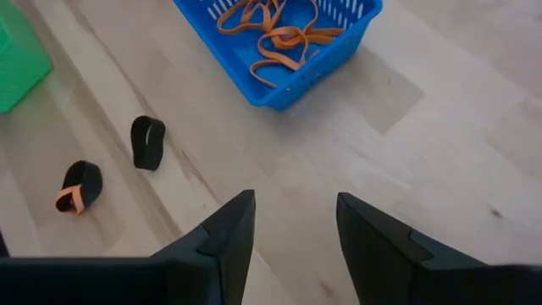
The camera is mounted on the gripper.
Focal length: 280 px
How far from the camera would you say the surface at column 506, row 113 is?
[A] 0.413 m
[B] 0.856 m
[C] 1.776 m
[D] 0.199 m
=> D
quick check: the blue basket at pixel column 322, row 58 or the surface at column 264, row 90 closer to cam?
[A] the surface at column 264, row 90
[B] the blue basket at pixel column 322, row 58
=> B
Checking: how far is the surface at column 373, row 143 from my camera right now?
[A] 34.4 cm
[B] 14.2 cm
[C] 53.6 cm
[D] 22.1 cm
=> D
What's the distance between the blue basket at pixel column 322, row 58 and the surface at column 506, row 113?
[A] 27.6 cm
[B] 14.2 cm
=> B
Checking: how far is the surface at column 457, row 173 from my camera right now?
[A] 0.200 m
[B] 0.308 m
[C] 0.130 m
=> A
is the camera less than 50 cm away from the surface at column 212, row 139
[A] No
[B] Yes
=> B
